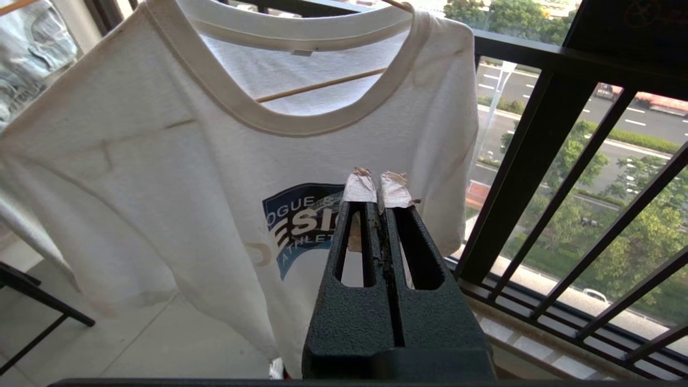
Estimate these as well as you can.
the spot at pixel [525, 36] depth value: 55.6 centimeters
